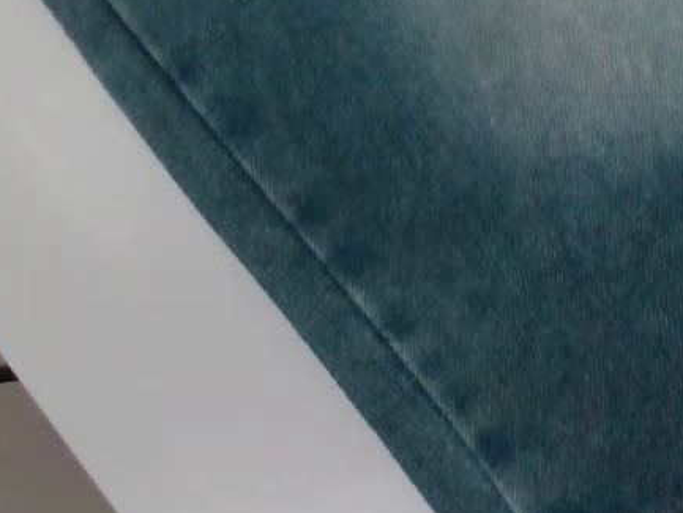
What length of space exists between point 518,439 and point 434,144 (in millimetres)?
70

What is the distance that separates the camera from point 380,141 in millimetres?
228

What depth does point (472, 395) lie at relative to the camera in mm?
218

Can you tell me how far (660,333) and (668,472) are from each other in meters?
0.029

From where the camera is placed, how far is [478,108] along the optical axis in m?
0.218

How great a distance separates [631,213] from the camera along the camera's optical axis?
0.202 meters

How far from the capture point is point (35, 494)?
1.831 ft

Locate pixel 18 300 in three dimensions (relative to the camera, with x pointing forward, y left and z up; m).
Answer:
(0.279, 0.092, -0.013)

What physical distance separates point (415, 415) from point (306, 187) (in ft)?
0.202

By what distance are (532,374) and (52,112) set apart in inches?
6.00

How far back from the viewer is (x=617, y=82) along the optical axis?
20.4cm

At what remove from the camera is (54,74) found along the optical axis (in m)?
0.271

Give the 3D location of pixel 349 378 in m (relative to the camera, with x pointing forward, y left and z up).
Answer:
(0.230, -0.002, -0.029)

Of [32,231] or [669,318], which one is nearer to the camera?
[669,318]

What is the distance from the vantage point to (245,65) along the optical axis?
0.244 meters

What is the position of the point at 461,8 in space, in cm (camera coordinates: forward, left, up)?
(21.9, -2.8, 5.7)

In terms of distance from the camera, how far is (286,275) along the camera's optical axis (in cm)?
23.8

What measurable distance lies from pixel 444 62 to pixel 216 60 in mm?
62

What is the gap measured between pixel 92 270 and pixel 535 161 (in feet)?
0.417
